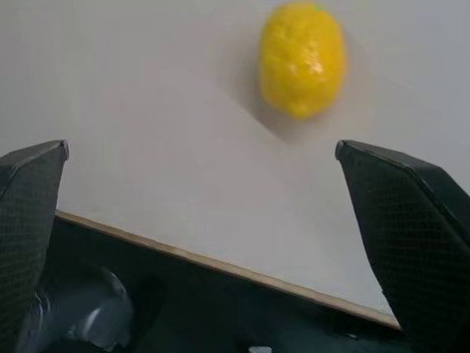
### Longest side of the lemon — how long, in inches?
2.8

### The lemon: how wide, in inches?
1.9

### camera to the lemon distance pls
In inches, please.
8.3

